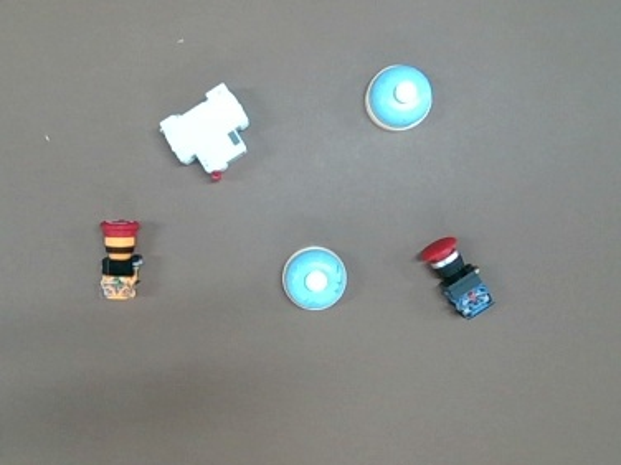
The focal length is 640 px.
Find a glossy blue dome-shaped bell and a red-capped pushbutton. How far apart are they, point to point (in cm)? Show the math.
Glossy blue dome-shaped bell: at (400, 94), depth ≈ 60.6 cm
Red-capped pushbutton: at (440, 254), depth ≈ 61.9 cm
Offset across the image ≈ 15.8 cm
Depth offset = 61.9 - 60.6 = 1.3 cm
Straight-line distance = √(offset across the image² + depth offset²) = √(15.8² + 1.3²) = 15.9 cm
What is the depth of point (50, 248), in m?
0.66
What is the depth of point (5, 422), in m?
0.67
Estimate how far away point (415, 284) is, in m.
0.65
